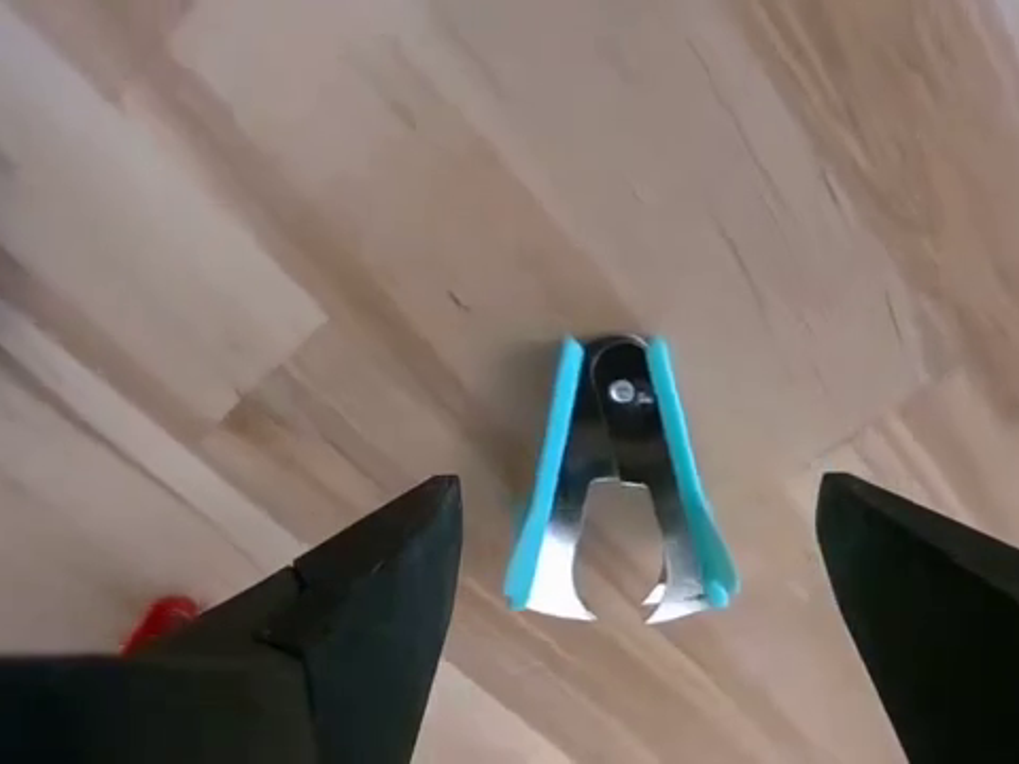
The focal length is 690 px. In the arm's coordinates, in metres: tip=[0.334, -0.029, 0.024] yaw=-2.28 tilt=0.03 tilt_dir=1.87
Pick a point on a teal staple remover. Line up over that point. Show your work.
Teal staple remover: at (618, 438)
Spot straight below the gripper: (646, 450)
Offset right in the picture ≈ -0.005 m
Offset up in the picture ≈ 0.001 m
Picture right, in the arm's axes = (cos(yaw), sin(yaw)) = (cos(-2.28), sin(-2.28)) = (-0.651, -0.759)
Picture up, in the arm's axes = (-sin(yaw), cos(yaw)) = (0.759, -0.651)
Move = offset right · picture right + offset up · picture up = -0.005 · (-0.651, -0.759) + 0.001 · (0.759, -0.651) = (0.004, 0.003) m
New position = tip + move = (0.334, -0.029) + (0.004, 0.003) = (0.338, -0.026) m
Length of the move = √(0.004² + 0.003²) = 0.005 m
Lined up before the move (within 0.02 m)? 0.005 < 0.02, so yes
